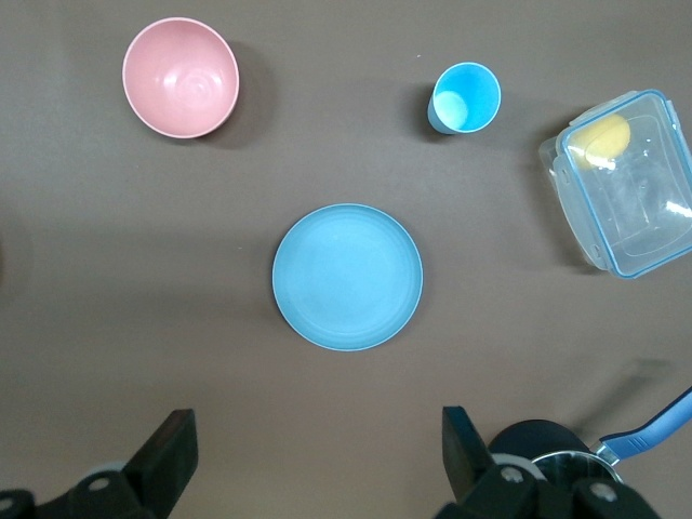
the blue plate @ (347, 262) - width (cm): 20.1
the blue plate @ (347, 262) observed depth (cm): 56.9
